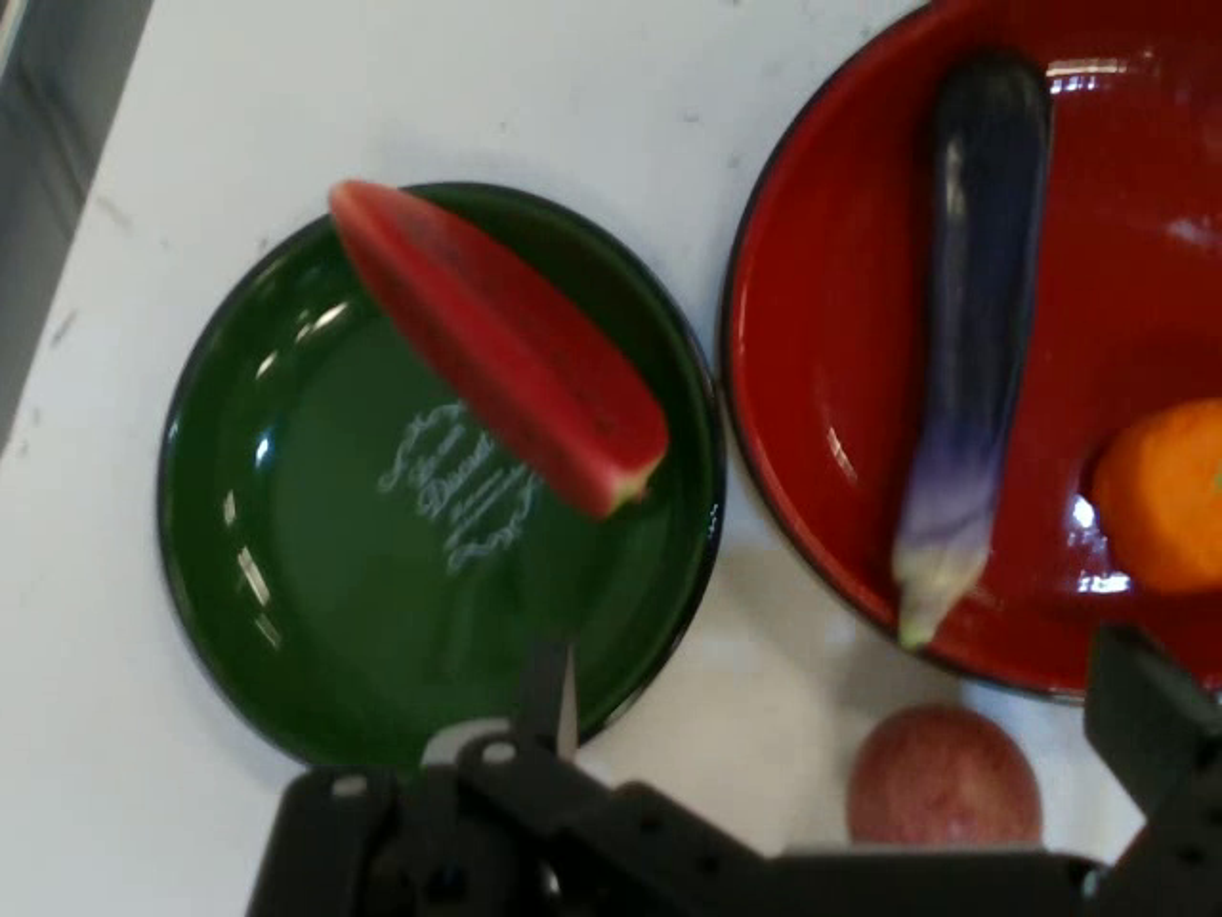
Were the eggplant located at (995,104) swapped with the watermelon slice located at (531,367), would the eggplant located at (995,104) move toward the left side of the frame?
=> yes
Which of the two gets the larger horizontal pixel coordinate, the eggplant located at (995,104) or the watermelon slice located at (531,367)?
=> the eggplant
